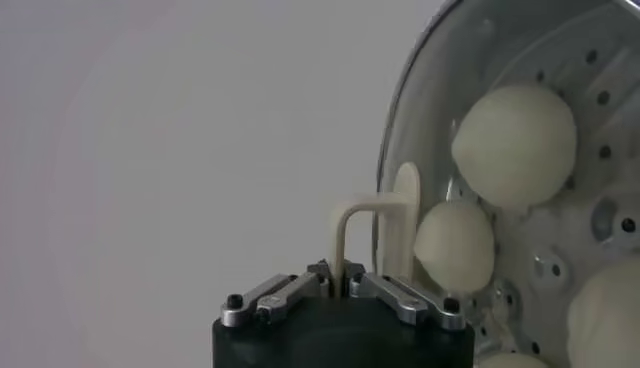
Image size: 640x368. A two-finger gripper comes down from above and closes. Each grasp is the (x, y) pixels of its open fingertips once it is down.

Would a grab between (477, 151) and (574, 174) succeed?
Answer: Yes

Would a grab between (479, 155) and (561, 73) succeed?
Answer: Yes

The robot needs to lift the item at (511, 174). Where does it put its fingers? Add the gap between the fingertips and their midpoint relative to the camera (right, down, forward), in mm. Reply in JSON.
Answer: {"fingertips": [[511, 219], [521, 73]], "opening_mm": 90, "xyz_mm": [121, -23, 203]}

